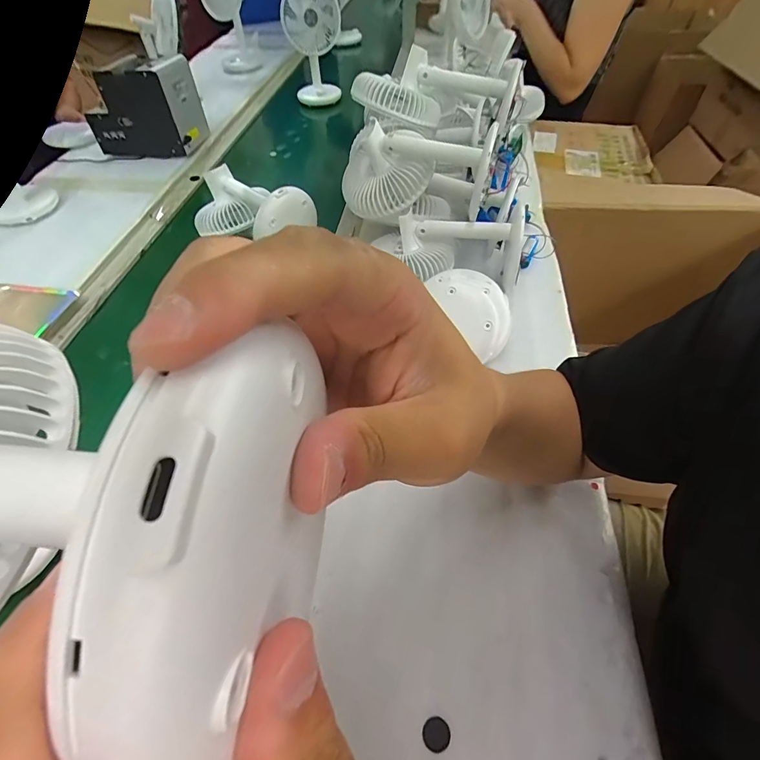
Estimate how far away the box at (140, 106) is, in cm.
83.2
